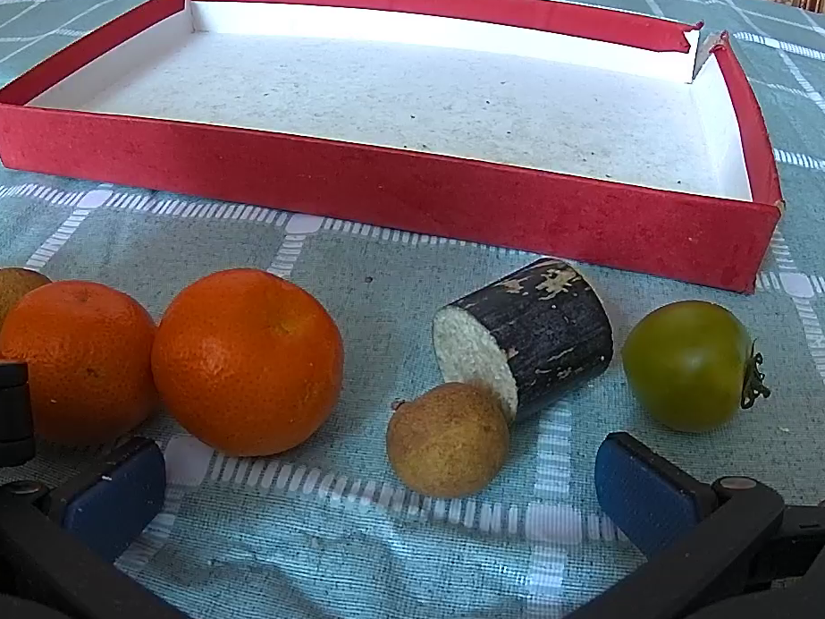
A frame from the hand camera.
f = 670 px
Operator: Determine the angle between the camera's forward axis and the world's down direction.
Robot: 48°
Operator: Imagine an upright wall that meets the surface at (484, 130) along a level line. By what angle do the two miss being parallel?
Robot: 88°
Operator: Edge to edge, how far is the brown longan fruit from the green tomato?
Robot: 3.9 cm
